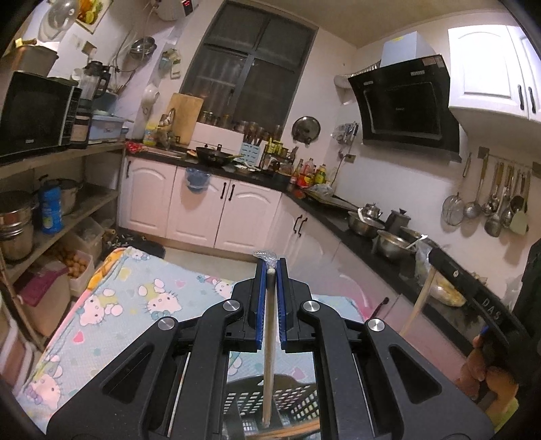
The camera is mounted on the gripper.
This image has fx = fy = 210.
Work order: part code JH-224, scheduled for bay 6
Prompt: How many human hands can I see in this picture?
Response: One

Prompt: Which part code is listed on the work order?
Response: JH-224

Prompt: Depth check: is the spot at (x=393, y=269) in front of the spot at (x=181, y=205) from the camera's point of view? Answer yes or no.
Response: yes

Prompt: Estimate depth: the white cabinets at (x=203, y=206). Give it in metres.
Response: ~1.50 m

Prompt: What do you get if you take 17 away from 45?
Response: 28

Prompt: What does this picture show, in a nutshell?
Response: It shows a busy home kitchen seen from behind a black gripper, with a pale stick upright in front of a table covered in patterned cloth.

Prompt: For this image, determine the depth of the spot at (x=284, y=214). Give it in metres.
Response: ~1.51 m

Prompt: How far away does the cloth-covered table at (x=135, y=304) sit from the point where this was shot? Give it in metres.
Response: ~0.36 m

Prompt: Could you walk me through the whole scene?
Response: This is a cluttered kitchen with pale cabinets, a dark countertop full of pots and jars, and utensils hanging on the wall at the right. A table with a colourful patterned cloth stands in the middle, and open shelves with cookware line the left side. In the foreground, black gripper parts frame a pale upright stick, and a hand is visible at the right edge.

